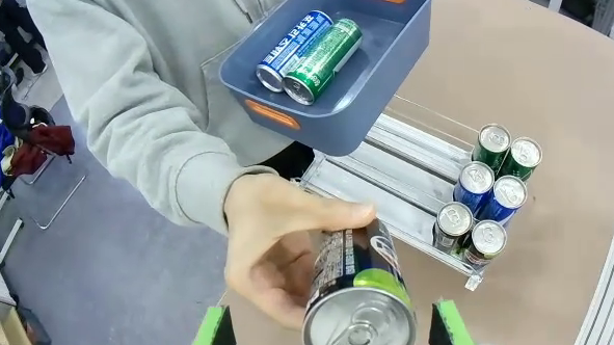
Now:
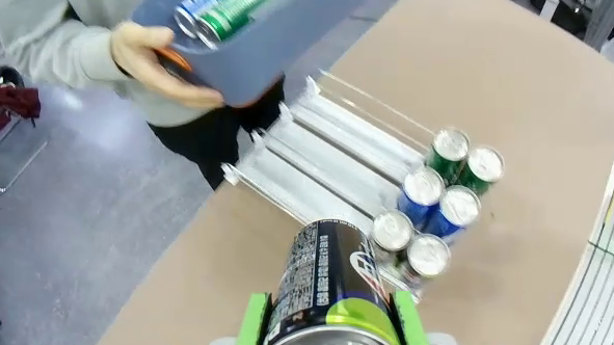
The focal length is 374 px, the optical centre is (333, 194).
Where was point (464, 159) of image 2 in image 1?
[507, 150]
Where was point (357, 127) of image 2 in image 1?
[405, 132]
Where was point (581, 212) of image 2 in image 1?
[611, 187]
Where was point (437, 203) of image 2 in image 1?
[491, 191]
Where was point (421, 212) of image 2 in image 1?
[476, 201]
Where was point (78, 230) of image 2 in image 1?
[127, 258]
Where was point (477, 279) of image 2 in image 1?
[527, 256]
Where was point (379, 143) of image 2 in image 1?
[427, 145]
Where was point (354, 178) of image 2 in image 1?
[409, 178]
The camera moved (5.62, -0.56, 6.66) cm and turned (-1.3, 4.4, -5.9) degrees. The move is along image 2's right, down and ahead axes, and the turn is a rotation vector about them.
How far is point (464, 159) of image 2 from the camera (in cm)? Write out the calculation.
Match in image 1: (507, 150)
Lens distortion: too large to triangulate
Depth ≈ 48.3 cm
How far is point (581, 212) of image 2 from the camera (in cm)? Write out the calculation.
Match in image 1: (611, 187)
Lens distortion: too large to triangulate
Depth ≈ 57.8 cm
